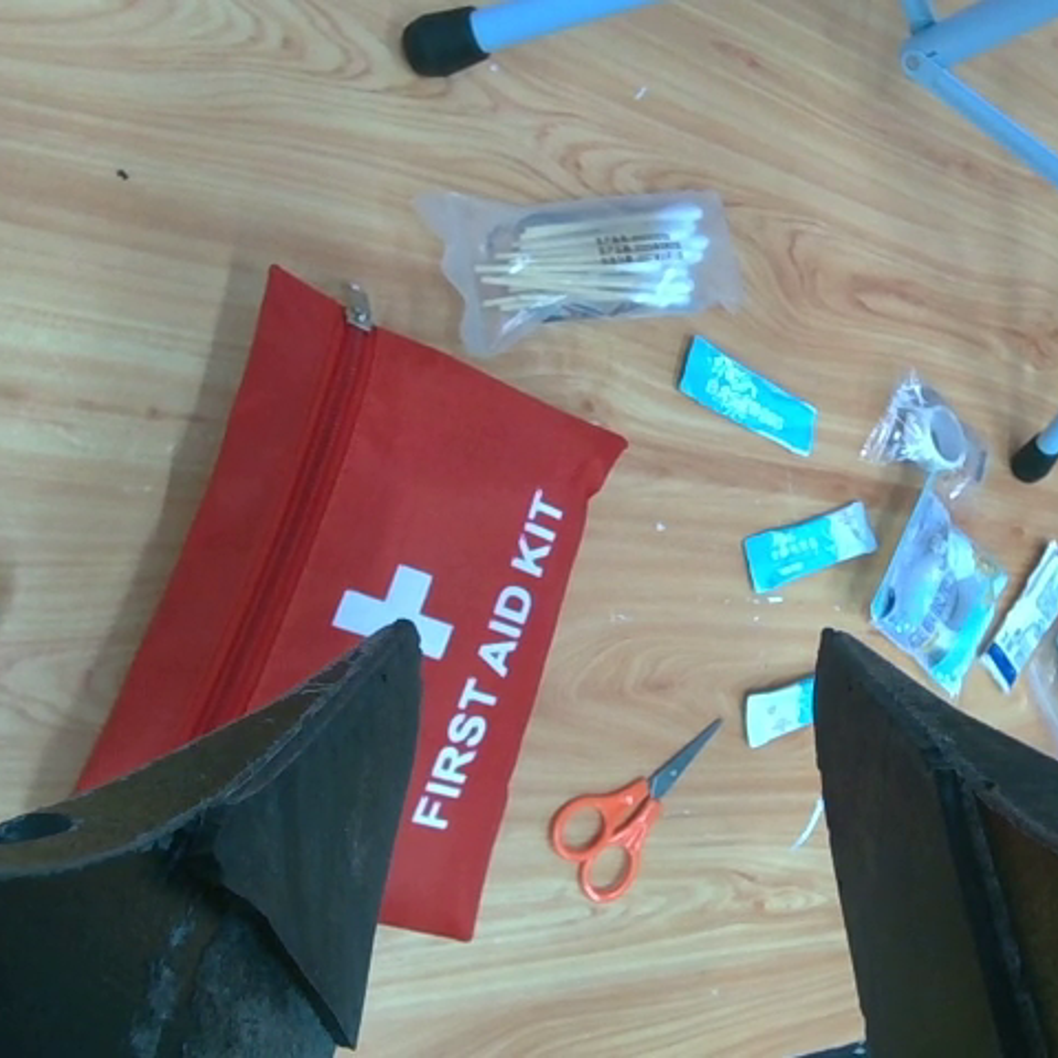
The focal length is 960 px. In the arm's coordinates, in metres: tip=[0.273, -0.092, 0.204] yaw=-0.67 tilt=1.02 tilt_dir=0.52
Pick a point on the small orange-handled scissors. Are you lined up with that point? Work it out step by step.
Small orange-handled scissors: at (629, 805)
Going straight down, the gripper lands at: (342, 604)
Gap right in the image: about 0.129 m
Gap up in the image: about -0.085 m
Image right, in the arm's axes = (cos(yaw), sin(yaw)) = (cos(-0.67), sin(-0.67)) = (0.784, -0.621)
Image up, in the arm's axes = (-sin(yaw), cos(yaw)) = (0.621, 0.784)
Move = gap right * image right + gap up * image up = 0.129 * (0.784, -0.621) + (-0.085) * (0.621, 0.784) = (0.048, -0.147) m
Goal = tip + move = (0.273, -0.092) + (0.048, -0.147) = (0.321, -0.239) m
Length of the move = sqrt(0.048^2 + (-0.147)^2) = 0.155 m
Lined up (within 0.02 m)? 0.155 >= 0.02, so no
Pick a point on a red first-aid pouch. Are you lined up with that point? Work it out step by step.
Red first-aid pouch: at (402, 486)
Going straight down, the gripper lands at: (342, 604)
Gap right in the image: about 0.017 m
Gap up in the image: about 0.035 m
Image right, in the arm's axes = (cos(yaw), sin(yaw)) = (cos(-0.67), sin(-0.67)) = (0.784, -0.621)
Image up, in the arm's axes = (-sin(yaw), cos(yaw)) = (0.621, 0.784)
Move = gap right * image right + gap up * image up = 0.017 * (0.784, -0.621) + 0.035 * (0.621, 0.784) = (0.035, 0.017) m
Goal = tip + move = (0.273, -0.092) + (0.035, 0.017) = (0.308, -0.075) m
Length of the move = sqrt(0.035^2 + 0.017^2) = 0.039 m
Lined up (within 0.02 m)? 0.039 >= 0.02, so no
